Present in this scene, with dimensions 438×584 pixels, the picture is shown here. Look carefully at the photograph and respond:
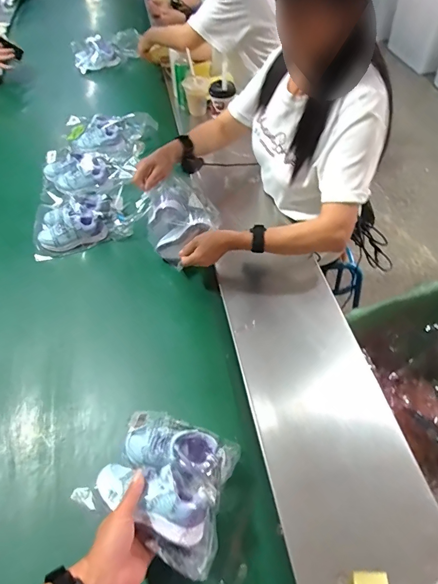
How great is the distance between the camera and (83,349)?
2.804 ft

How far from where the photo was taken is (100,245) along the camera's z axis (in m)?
1.028

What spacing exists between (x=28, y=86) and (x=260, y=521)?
6.088ft

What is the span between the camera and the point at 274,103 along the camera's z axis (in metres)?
0.932

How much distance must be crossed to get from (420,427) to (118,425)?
796 millimetres

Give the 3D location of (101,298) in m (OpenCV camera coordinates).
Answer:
(-0.294, 0.015, 0.948)

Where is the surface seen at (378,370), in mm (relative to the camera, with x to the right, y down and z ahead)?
(488, 240, 1168)

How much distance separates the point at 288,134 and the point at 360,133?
0.193m

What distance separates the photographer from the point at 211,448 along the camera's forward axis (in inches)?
24.23

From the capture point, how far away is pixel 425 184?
2234 mm

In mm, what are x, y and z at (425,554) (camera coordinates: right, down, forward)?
(301, 382, 558)

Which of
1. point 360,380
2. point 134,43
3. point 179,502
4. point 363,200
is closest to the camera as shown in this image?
point 179,502

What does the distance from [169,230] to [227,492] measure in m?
0.584

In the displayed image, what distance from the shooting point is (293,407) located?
0.732 metres

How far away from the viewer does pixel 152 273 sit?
0.969 m

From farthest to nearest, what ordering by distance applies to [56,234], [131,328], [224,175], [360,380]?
[224,175], [56,234], [131,328], [360,380]

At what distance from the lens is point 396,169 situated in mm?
2315

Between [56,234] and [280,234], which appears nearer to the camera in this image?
[280,234]

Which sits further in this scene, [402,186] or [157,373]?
[402,186]

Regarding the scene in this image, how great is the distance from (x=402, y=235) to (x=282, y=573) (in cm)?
180.4

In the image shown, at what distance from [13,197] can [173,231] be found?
2.372 ft

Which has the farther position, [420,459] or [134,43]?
[134,43]

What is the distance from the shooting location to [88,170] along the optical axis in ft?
3.788
